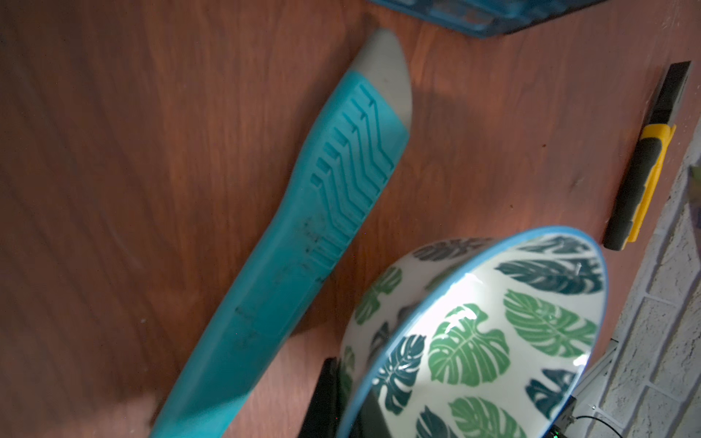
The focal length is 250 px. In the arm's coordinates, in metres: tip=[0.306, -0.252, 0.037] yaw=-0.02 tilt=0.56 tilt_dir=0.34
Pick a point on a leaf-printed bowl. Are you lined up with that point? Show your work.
Leaf-printed bowl: at (471, 336)
Going straight down, the gripper lands at: (323, 333)
Gap right in the picture ≈ 0.079 m
Gap up in the picture ≈ -0.018 m
Picture right, in the arm's axes = (cos(yaw), sin(yaw)) = (cos(-0.02), sin(-0.02)) = (1.000, -0.020)
Picture up, in the arm's axes = (-sin(yaw), cos(yaw)) = (0.020, 1.000)
Move = gap right × picture right + gap up × picture up = 0.079 × (1.000, -0.020) + (-0.018) × (0.020, 1.000) = (0.079, -0.020) m
Goal = tip + move = (0.306, -0.252) + (0.079, -0.020) = (0.385, -0.272) m
Length of the move = √(0.079² + (-0.020)²) = 0.081 m
Lined up (within 0.02 m)? 0.081 ≥ 0.02, so no
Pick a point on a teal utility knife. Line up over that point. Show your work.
Teal utility knife: at (356, 140)
Going straight down, the gripper lands at: (323, 333)
Gap right in the picture ≈ 0.006 m
Gap up in the picture ≈ 0.078 m
Picture right, in the arm's axes = (cos(yaw), sin(yaw)) = (cos(-0.02), sin(-0.02)) = (1.000, -0.020)
Picture up, in the arm's axes = (-sin(yaw), cos(yaw)) = (0.020, 1.000)
Move = gap right × picture right + gap up × picture up = 0.006 × (1.000, -0.020) + 0.078 × (0.020, 1.000) = (0.008, 0.078) m
Goal = tip + move = (0.306, -0.252) + (0.008, 0.078) = (0.314, -0.174) m
Length of the move = √(0.008² + 0.078²) = 0.078 m
Lined up already (within 0.02 m)? 0.078 ≥ 0.02, so no
